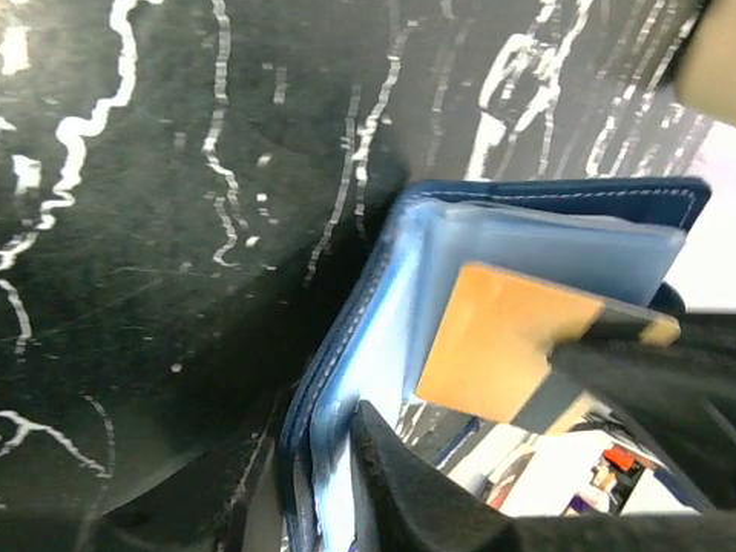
**Question:** lateral offset of the wallet from the gripper fingers? Measure in centimetres.
**Answer:** Best guess: 7.1 cm to the right.

**Question:** How far does the TCP still need to travel forward to reach the level of the wallet? Measure in centimetres.
**Answer:** 3.1 cm ahead.

